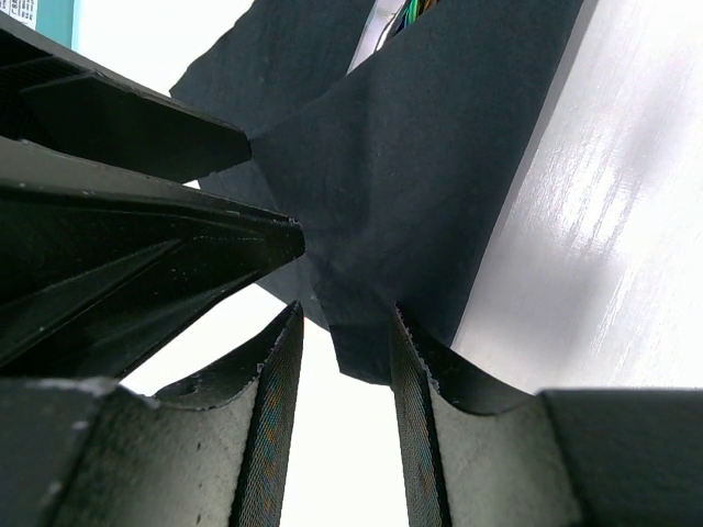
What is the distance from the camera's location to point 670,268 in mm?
111

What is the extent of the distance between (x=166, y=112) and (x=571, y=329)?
0.141 metres

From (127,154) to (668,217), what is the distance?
0.520 feet

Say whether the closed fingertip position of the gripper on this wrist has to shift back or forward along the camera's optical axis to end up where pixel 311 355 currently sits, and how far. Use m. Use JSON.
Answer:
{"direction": "forward", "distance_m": 0.040}

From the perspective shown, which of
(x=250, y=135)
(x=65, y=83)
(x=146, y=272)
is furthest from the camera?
(x=250, y=135)

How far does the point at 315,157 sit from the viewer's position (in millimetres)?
160

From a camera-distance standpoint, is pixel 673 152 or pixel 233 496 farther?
pixel 673 152

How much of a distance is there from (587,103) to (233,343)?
0.185m

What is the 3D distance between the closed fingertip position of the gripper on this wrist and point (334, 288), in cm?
1.9

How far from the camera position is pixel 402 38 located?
13.2 cm

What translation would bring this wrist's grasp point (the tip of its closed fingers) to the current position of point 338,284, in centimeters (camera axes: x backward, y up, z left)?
(-1.5, 1.0, 0.3)

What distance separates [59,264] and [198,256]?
28 mm

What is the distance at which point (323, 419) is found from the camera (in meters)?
0.192

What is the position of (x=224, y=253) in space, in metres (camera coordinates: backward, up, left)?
(-0.107, 0.002, 0.032)

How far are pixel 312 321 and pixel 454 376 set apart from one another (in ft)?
0.338

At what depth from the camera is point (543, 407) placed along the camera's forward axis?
0.038 meters

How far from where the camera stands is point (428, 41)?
0.419ft

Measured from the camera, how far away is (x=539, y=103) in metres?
0.119

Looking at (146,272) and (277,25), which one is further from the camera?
(277,25)

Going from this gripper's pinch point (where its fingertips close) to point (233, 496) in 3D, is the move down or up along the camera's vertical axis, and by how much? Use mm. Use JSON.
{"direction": "down", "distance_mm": 21}

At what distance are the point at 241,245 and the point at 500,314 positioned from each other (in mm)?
84

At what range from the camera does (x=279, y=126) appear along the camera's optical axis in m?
0.170

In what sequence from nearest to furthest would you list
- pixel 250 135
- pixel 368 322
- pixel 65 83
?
pixel 65 83
pixel 368 322
pixel 250 135

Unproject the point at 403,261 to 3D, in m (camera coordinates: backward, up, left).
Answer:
(-0.145, 0.000, -0.017)

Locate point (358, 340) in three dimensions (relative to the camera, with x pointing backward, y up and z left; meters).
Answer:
(-0.166, -0.030, -0.002)

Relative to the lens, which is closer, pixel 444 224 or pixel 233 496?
pixel 233 496

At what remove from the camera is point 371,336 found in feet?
0.533
